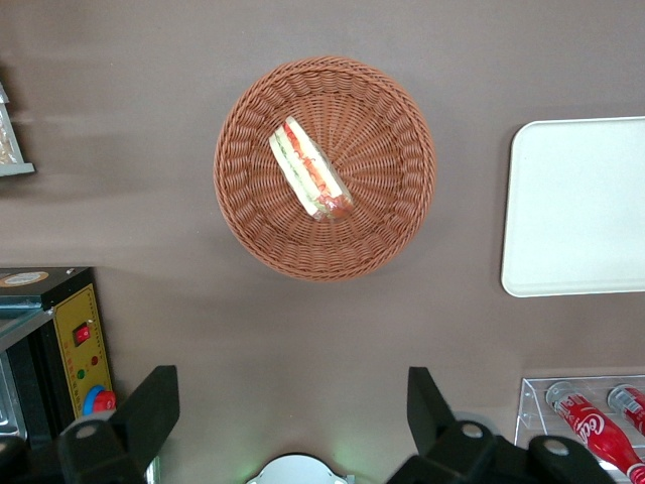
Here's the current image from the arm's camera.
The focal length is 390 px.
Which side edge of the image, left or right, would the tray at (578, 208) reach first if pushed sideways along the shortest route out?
right

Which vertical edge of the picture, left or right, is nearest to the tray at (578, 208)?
right

